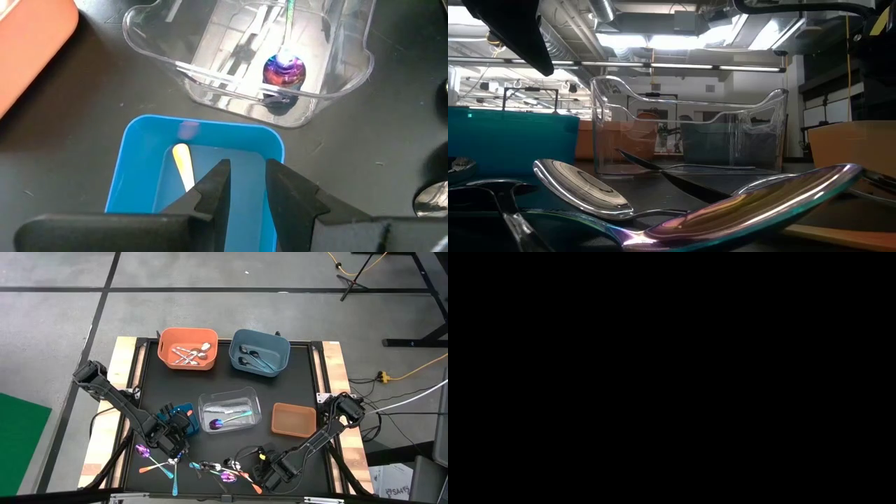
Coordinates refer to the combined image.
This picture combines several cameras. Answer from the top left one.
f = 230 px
Operator: The pale handle at x=183, y=164: left or right of the hand?
Robot: left
Operator: Measure the gap from the fingertips to the small blue bin at x=241, y=183.
Robot: 127 mm
Operator: How far forward along the gripper's axis does the pale handle at x=183, y=164 sit relative to the gripper's fingertips?
Robot: 113 mm
